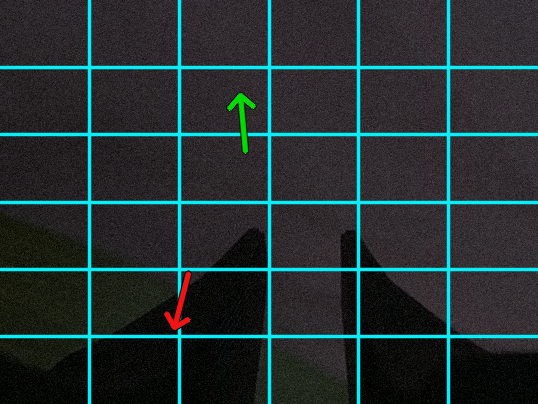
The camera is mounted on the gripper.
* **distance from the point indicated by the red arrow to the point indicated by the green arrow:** 12 cm.
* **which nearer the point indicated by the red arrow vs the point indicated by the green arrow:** The point indicated by the red arrow.
